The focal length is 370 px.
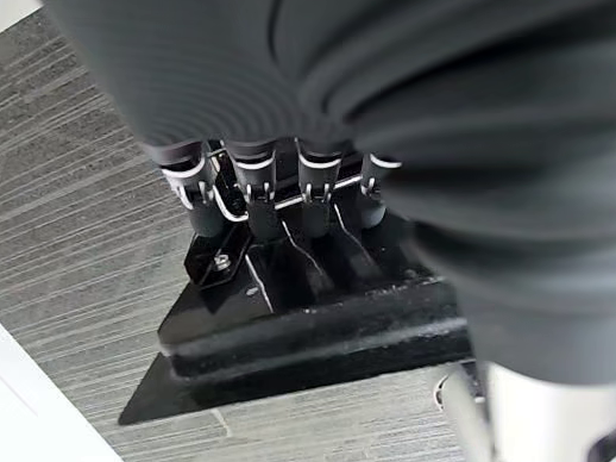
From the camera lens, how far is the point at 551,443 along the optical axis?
0.079m

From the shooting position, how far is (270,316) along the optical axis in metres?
0.167

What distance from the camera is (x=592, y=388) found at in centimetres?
6.7

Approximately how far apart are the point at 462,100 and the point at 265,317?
137 mm

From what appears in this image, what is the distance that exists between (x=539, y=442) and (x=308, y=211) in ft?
0.494

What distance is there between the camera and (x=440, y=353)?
110 mm

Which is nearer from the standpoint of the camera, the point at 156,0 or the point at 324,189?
the point at 156,0

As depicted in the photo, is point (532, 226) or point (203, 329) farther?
point (203, 329)

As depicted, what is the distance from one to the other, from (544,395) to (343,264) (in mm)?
116

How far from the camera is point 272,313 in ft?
0.550

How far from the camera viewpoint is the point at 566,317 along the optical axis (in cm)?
6.0

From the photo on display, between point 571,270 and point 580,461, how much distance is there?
58 mm

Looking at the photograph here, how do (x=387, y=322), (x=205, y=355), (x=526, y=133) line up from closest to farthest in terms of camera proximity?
(x=526, y=133) → (x=387, y=322) → (x=205, y=355)

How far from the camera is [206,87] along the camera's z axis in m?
0.064

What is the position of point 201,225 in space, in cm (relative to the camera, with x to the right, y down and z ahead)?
(-6.4, -0.3, 22.7)

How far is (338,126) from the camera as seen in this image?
0.220ft

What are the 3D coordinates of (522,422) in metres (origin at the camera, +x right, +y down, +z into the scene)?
(0.048, 0.042, 0.079)

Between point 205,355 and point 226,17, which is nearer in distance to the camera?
point 226,17

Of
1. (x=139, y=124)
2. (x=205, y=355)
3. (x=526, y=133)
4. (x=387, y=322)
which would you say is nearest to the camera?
(x=526, y=133)

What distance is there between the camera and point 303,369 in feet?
0.467

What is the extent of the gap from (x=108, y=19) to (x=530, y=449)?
11.7cm

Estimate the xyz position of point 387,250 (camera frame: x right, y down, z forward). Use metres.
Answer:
(0.038, 0.010, 0.180)
